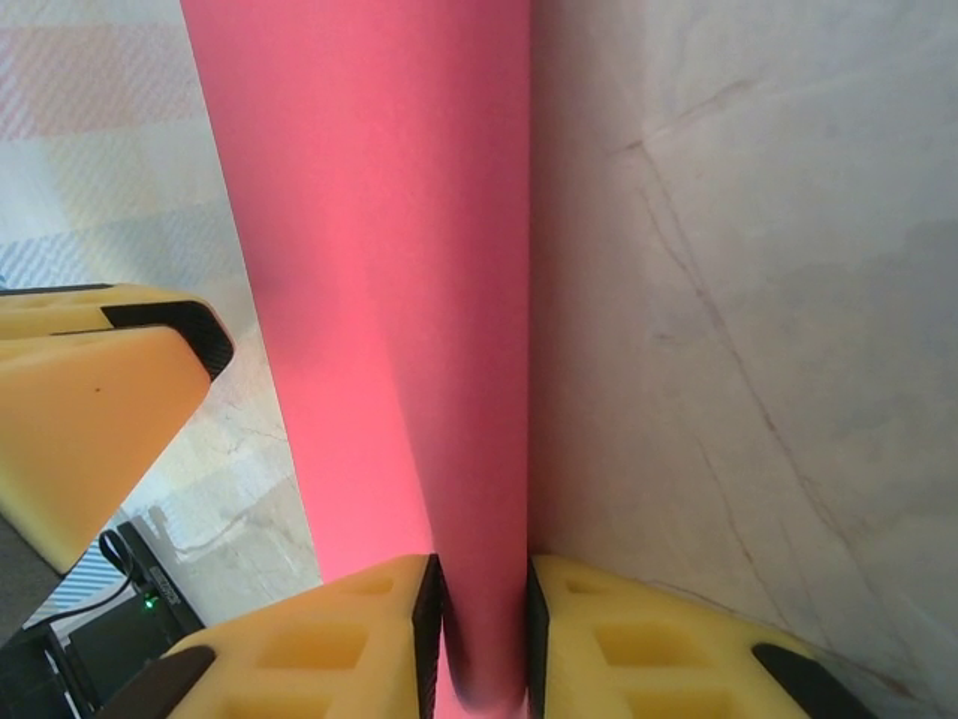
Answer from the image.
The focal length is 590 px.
Fingertips to the pink paper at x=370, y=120, what's the distance in inches? Digits only.
=> 2.8
